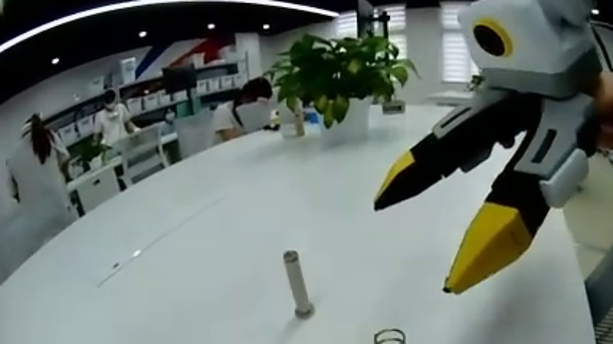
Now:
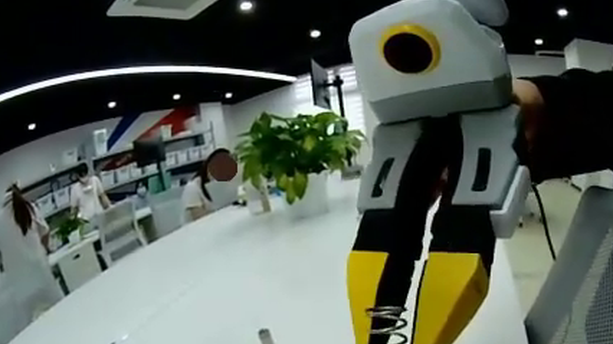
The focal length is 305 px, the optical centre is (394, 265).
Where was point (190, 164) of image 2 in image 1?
[222, 92]
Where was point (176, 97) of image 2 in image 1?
[210, 26]
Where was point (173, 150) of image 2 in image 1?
[205, 78]
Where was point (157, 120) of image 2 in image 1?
[189, 48]
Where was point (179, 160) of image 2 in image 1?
[210, 88]
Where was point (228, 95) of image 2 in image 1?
[265, 27]
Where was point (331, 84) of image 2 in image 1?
[377, 18]
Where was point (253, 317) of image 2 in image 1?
[278, 238]
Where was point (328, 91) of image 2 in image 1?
[373, 26]
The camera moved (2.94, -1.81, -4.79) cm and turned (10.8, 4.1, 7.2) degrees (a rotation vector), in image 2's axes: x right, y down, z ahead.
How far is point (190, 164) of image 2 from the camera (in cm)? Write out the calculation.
Match in image 1: (222, 92)
Lens distortion: too large to triangulate
Depth ≈ 493.1 cm
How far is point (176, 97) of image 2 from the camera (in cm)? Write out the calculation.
Match in image 1: (210, 26)
Lens distortion: too large to triangulate
Depth ≈ 421.7 cm
